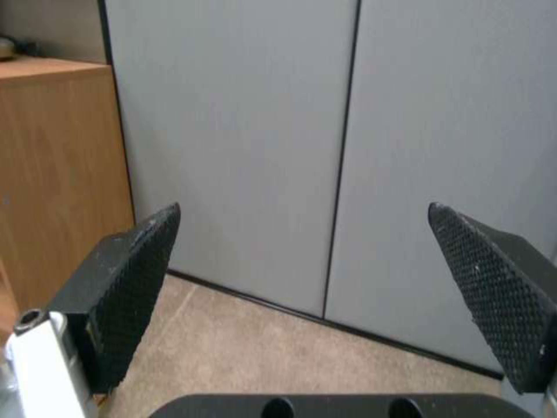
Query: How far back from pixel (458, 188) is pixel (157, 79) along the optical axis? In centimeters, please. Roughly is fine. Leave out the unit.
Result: 14
